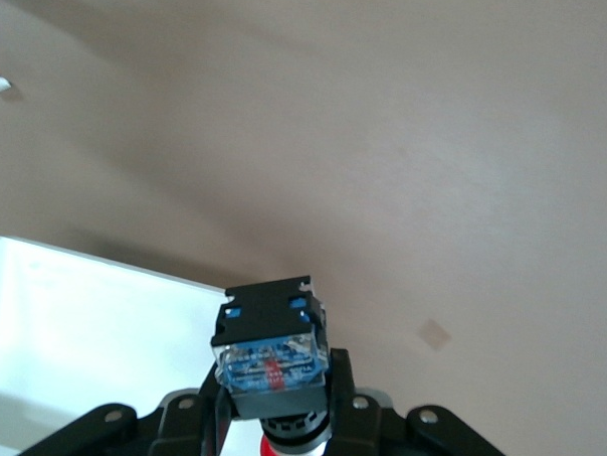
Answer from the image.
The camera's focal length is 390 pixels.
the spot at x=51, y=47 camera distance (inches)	17.8
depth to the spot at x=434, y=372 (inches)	16.5
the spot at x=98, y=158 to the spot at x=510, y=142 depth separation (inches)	2.8
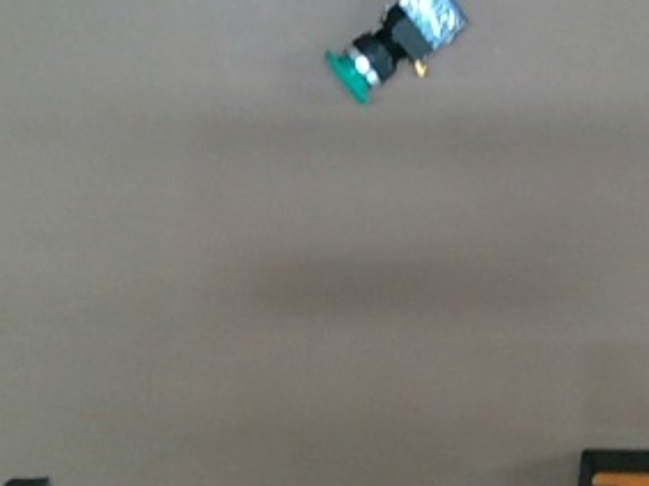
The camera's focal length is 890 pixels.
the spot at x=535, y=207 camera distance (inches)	21.2
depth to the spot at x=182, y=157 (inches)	21.2
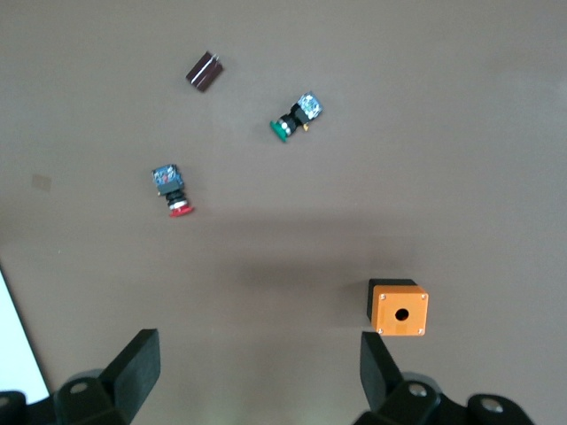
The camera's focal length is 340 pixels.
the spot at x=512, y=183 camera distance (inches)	21.9
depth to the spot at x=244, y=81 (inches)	20.6
